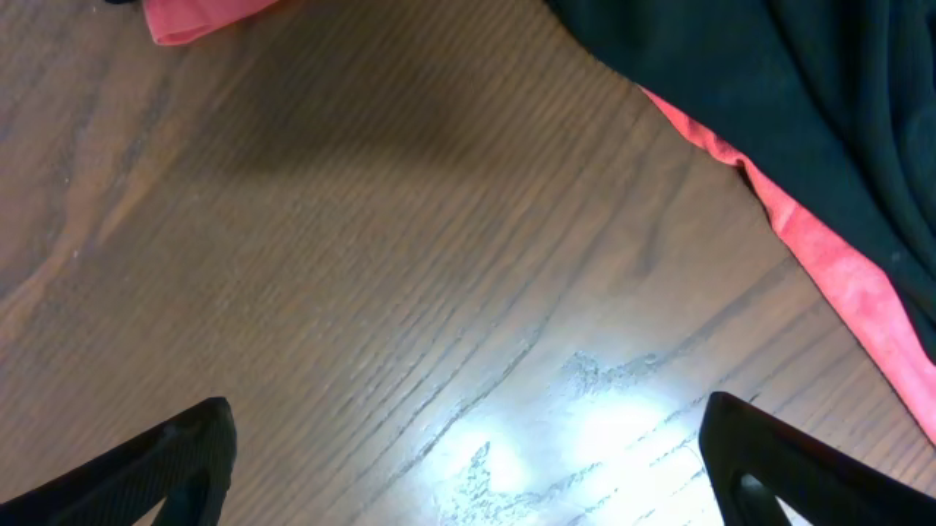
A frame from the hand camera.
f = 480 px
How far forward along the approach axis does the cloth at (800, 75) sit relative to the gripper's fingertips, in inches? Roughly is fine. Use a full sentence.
Only counting the approach direction, the cloth at (800, 75) is forward of the fingertip plane by 5 inches.
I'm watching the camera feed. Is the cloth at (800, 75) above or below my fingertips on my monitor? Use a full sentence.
In the image, the cloth at (800, 75) is above the fingertips.
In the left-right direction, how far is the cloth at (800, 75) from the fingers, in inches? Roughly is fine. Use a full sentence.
Measured left/right from the fingertips, the cloth at (800, 75) sits 5 inches to the right.
